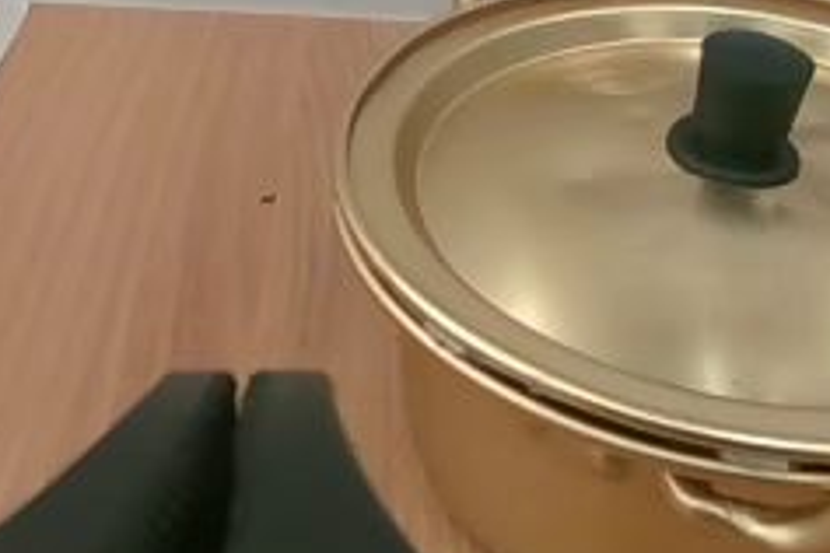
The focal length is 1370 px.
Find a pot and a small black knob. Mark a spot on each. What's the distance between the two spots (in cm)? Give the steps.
Pot: at (768, 288), depth ~ 25.0 cm
Small black knob: at (754, 78), depth ~ 26.7 cm
Offset across the image ~ 3.9 cm
Depth offset = 26.7 - 25.0 = 1.7 cm
Total distance = sqrt(offset across the image**2 + depth offset**2) = sqrt(3.9**2 + 1.7**2) = 4.3 cm
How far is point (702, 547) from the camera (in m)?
0.24
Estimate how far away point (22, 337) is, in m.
0.34
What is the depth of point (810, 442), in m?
0.21
